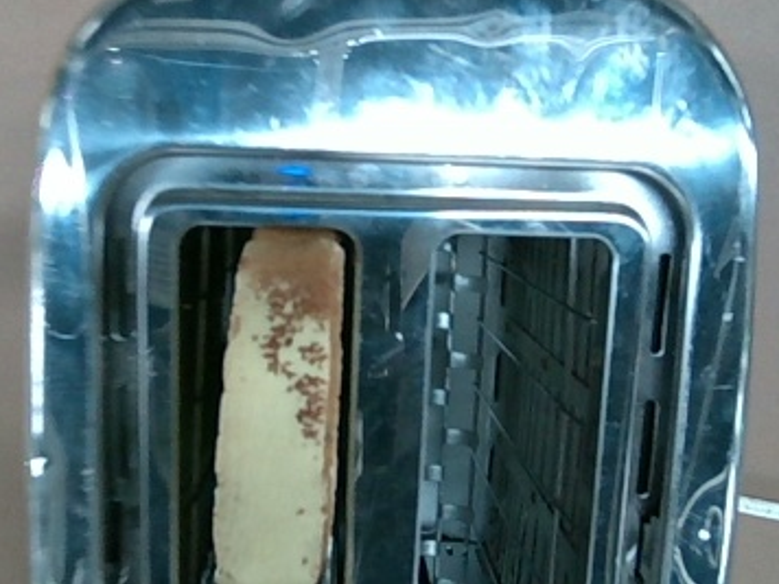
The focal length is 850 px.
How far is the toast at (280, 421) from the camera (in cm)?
13.0
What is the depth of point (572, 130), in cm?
16.6
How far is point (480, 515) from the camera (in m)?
0.322
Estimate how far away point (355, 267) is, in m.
0.171
